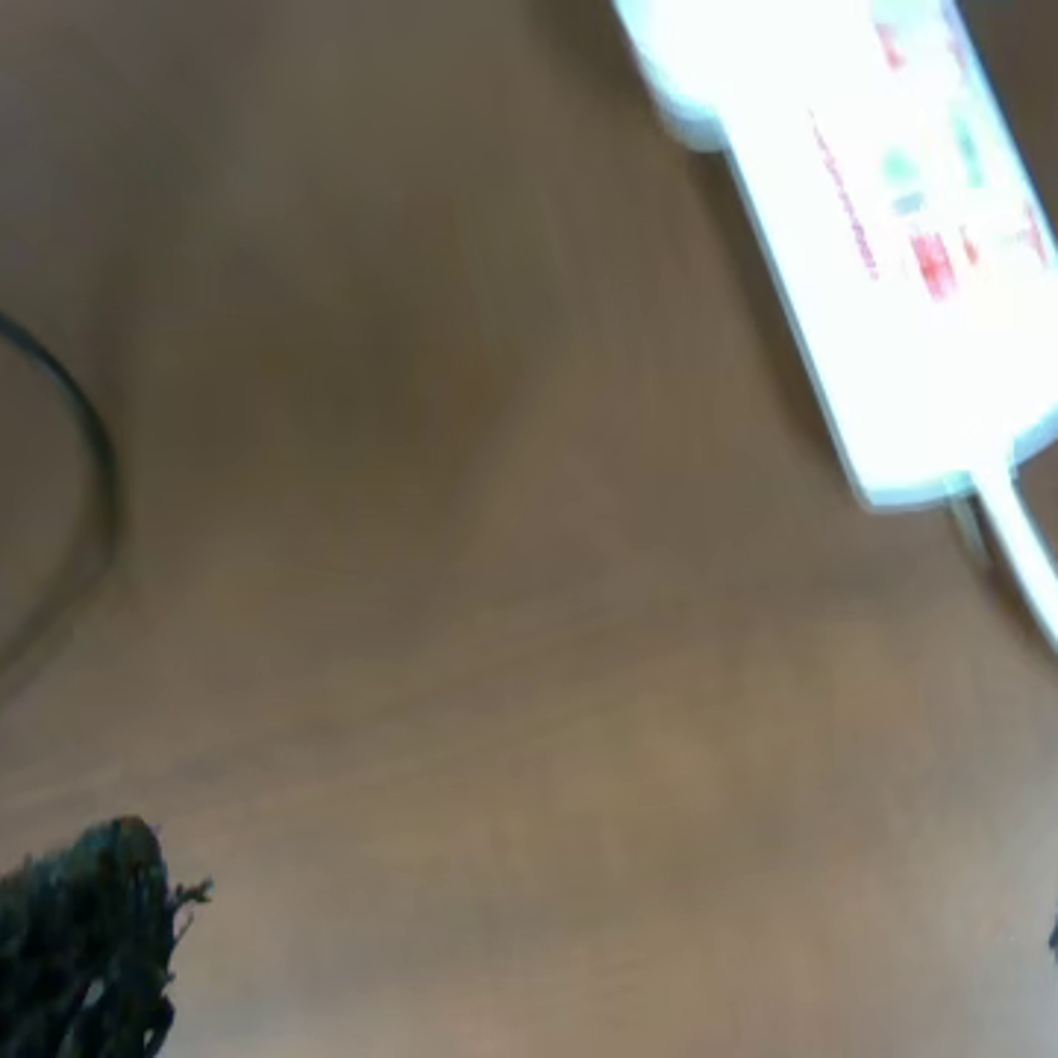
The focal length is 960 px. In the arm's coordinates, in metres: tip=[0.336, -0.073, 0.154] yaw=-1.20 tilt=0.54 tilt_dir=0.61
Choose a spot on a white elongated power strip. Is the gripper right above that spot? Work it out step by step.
White elongated power strip: pixel (850, 113)
Where the gripper would land: (715, 714)
Error right in the image ~ 0.035 m
Error up in the image ~ 0.150 m
Image right, in the arm's axes = (cos(yaw), sin(yaw)) = (cos(-1.20), sin(-1.20)) = (0.362, -0.932)
Image up, in the arm's axes = (-sin(yaw), cos(yaw)) = (0.932, 0.362)
Move = error right * image right + error up * image up = 0.035 * (0.362, -0.932) + 0.150 * (0.932, 0.362) = (0.152, 0.022) m
New position = tip + move = (0.336, -0.073) + (0.152, 0.022) = (0.488, -0.051) m
Length of the move = sqrt(0.152**2 + 0.022**2) = 0.154 m
Lined up (within 0.02 m)? 0.154 >= 0.02, so no
